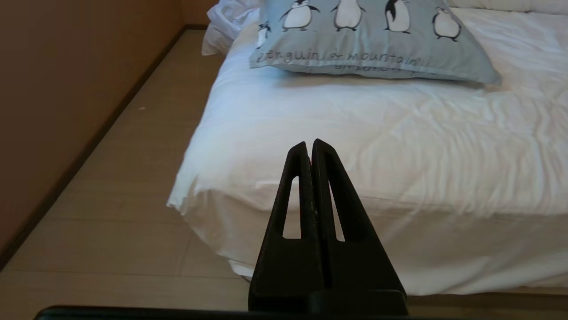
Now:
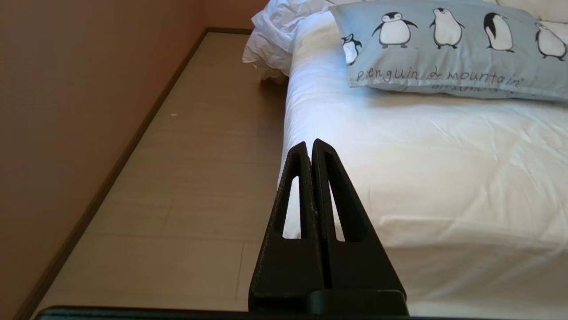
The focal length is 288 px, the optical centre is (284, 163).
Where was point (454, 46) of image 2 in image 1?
[353, 28]
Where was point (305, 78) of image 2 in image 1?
[229, 64]
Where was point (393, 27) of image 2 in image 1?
[297, 12]
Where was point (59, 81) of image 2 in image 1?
[10, 72]
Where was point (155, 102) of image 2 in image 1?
[124, 96]
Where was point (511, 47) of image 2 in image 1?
[407, 29]
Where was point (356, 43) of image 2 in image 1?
[267, 29]
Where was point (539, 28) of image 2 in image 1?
[438, 12]
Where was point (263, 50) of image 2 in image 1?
[219, 43]
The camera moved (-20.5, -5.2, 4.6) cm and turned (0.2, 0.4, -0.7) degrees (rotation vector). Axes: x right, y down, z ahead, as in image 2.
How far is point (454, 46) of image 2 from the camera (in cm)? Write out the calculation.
Same point in image 1: (353, 28)
Lens distortion: small
Without the rotation = (353, 28) rotated by (-0.2, -0.4, 0.7) degrees = (352, 30)
Disparity in x = 352 - 454 = -102 px
Pixels from centre = 352 - 284 = 68 px
Depth = (focal length · move right - pixels from centre · move ahead) / disparity = (288 · (-20.5) - 68 · 4.6) / (-102) = (-5904 - 312.8) / (-102) = -6216.8 / (-102) = 60.9 cm
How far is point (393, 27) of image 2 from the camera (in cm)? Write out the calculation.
Same point in image 1: (297, 12)
Lens distortion: small
Without the rotation = (297, 12) rotated by (-0.2, -0.4, 0.7) degrees = (297, 13)
Disparity in x = 297 - 393 = -96 px
Pixels from centre = 297 - 284 = 13 px
Depth = (focal length · move right - pixels from centre · move ahead) / disparity = (288 · (-20.5) - 13 · 4.6) / (-96) = (-5904 - 59.8) / (-96) = -5963.8 / (-96) = 62.1 cm
